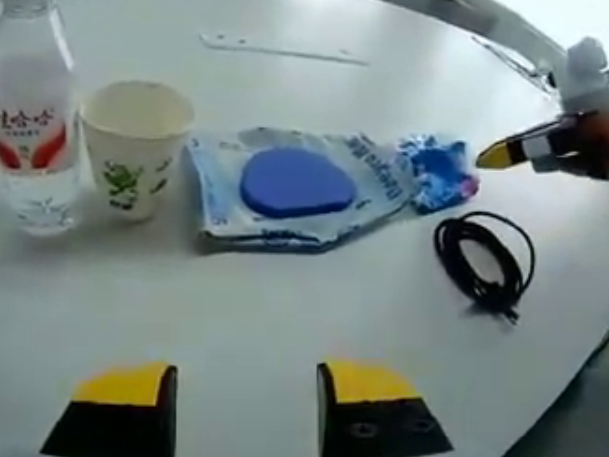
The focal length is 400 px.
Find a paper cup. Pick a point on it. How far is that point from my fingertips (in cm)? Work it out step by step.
Where the fingertips would meet: at (240, 346), depth ≈ 12.4 cm
Paper cup: at (137, 120), depth ≈ 26.4 cm
Forward = object depth - fingertip depth = 26.4 - 12.4 = 14.0 cm
Right of the fingertips ≈ -7.4 cm
Down from the fingertips ≈ -10.1 cm
Straight-line distance = √(forward² + right² + down²) = √(14.0² + (-7.4)² + (-10.1)²) = 18.8 cm
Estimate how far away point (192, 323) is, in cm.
22.9
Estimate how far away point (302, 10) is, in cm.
80.5
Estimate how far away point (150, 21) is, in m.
0.557
